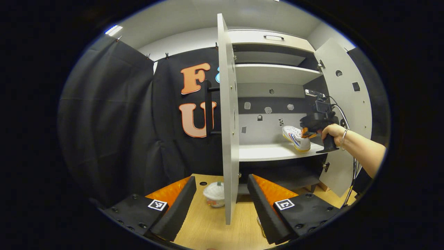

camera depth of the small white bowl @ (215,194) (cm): 43.6
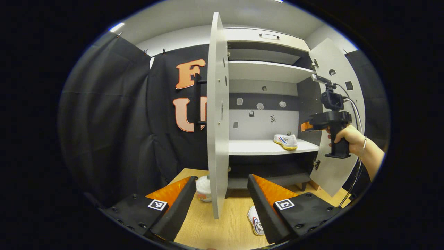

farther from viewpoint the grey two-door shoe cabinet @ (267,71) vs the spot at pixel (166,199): grey two-door shoe cabinet @ (267,71)
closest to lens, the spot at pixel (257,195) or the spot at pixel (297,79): spot at pixel (257,195)
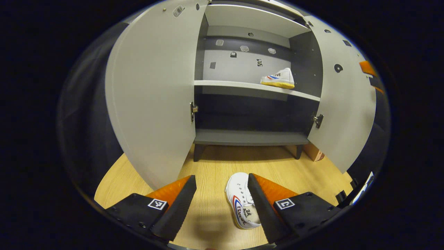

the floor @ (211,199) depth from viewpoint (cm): 25.2
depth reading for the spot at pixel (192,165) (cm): 37.5
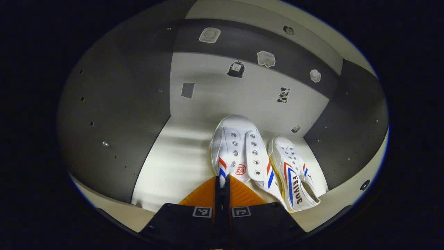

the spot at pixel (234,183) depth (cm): 9.9
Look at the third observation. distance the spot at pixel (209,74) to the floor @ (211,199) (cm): 52.7
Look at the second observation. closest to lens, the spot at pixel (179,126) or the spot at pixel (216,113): spot at pixel (216,113)
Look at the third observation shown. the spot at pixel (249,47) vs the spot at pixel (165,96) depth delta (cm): 21.5
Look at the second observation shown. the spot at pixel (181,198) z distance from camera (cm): 8.4
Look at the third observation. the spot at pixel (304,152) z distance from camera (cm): 44.9
